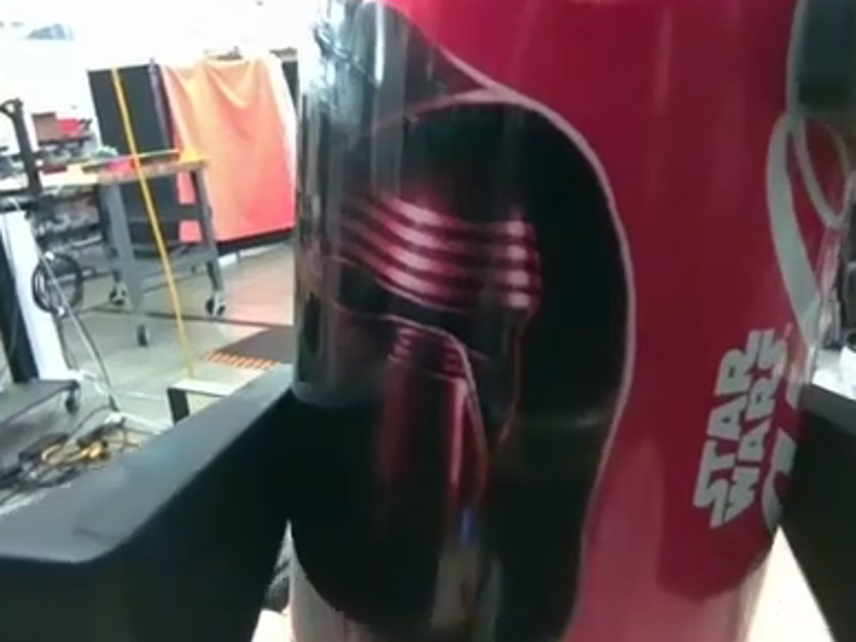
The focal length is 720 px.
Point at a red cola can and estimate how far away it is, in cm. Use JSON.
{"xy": [574, 190], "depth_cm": 6.7}
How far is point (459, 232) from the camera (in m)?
0.07
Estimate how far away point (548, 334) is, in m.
0.07
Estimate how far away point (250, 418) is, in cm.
8.5
